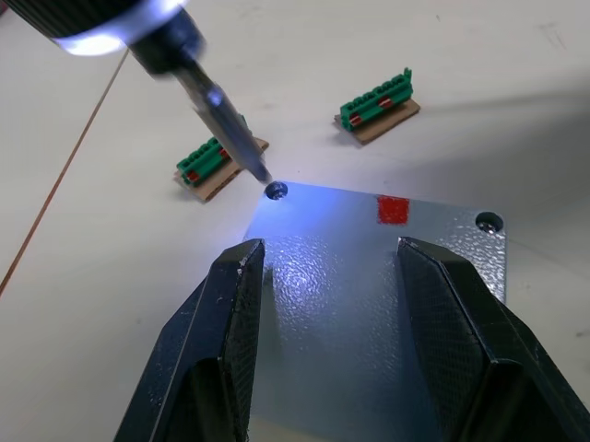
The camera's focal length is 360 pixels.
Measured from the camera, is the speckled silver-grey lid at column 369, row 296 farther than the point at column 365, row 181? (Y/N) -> N.
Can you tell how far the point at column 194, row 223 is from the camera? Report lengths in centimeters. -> That's 19.7 centimeters.
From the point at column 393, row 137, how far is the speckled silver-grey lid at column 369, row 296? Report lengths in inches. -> About 5.4 inches, straight-line.
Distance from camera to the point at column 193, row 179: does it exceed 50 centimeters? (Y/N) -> N.
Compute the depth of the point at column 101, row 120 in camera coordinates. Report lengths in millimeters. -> Roughly 259 millimeters.
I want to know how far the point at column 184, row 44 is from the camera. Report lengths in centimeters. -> Approximately 7.5 centimeters.
